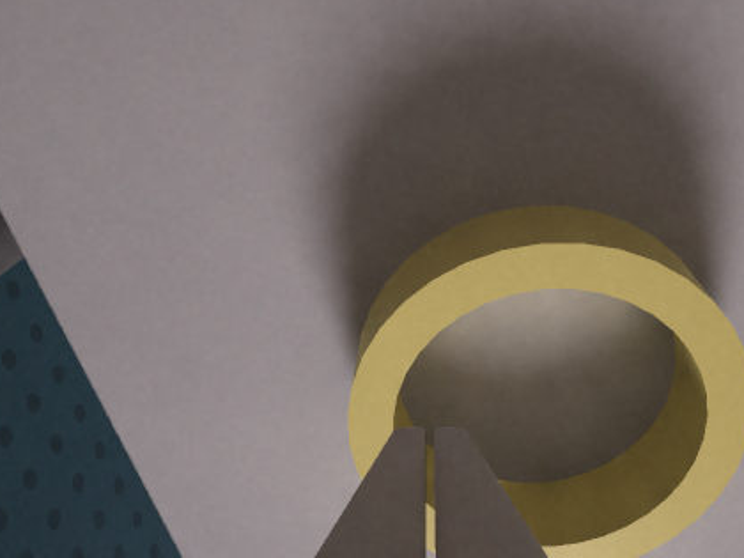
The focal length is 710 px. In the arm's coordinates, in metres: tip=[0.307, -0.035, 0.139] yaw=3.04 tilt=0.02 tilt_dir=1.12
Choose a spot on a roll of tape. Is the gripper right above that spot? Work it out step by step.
Roll of tape: pixel (592, 259)
Where the gripper would land: (430, 203)
Error right in the image ≈ 0.036 m
Error up in the image ≈ -0.004 m
Image right, in the arm's axes = (cos(yaw), sin(yaw)) = (cos(3.04), sin(3.04)) = (-0.995, 0.101)
Image up, in the arm's axes = (-sin(yaw), cos(yaw)) = (-0.101, -0.995)
Move = error right × image right + error up × image up = 0.036 × (-0.995, 0.101) + (-0.004) × (-0.101, -0.995) = (-0.035, 0.008) m
Target = tip + move = (0.307, -0.035) + (-0.035, 0.008) = (0.272, -0.027) m
Length of the move = √((-0.035)² + 0.008²) = 0.036 m
Lined up (within 0.02 m)? 0.036 ≥ 0.02, so no
